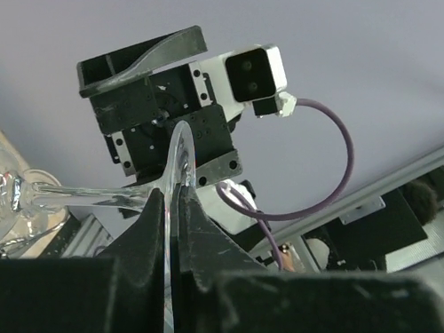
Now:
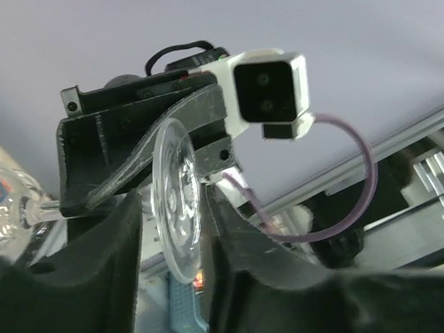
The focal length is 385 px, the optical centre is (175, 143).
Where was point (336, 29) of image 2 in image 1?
[348, 59]
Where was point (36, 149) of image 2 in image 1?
[59, 167]
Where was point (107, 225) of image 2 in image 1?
on the gripper
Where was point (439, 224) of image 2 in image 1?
out of view
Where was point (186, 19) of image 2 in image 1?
hidden
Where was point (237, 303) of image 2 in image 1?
on the gripper
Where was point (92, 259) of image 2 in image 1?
on the gripper
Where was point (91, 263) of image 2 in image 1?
on the gripper
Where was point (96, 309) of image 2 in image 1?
on the gripper
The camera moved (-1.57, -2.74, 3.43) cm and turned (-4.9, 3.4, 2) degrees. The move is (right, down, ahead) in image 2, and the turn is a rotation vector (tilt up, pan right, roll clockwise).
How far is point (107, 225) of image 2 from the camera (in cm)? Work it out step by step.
Match in image 1: it moves with the camera, so can't triangulate
Depth ≈ 10.1 cm
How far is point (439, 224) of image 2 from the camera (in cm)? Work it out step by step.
Match in image 1: out of view, so can't triangulate
Depth ≈ 433.2 cm
